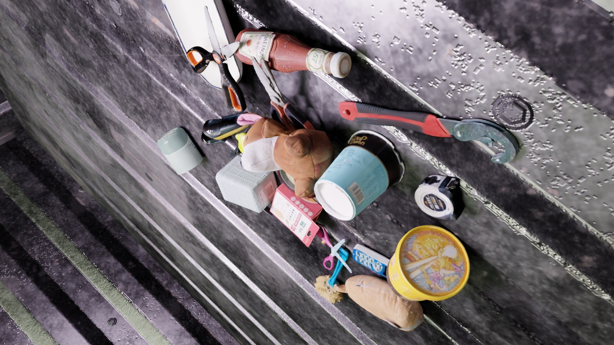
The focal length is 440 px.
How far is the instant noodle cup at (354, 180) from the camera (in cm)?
70.0
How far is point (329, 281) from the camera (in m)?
1.058
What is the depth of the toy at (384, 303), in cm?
94.9
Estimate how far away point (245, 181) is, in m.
0.974
